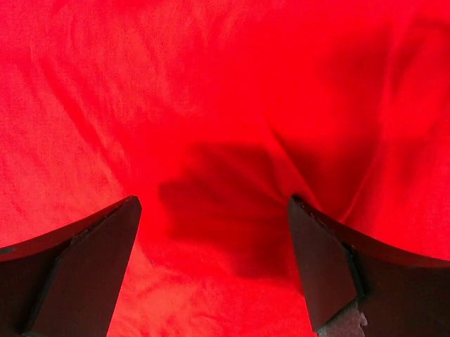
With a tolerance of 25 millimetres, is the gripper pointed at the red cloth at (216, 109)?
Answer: no
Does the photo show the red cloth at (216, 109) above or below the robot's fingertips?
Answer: above
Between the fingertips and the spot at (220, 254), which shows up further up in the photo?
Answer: the fingertips
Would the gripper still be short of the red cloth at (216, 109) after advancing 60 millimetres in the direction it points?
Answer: no
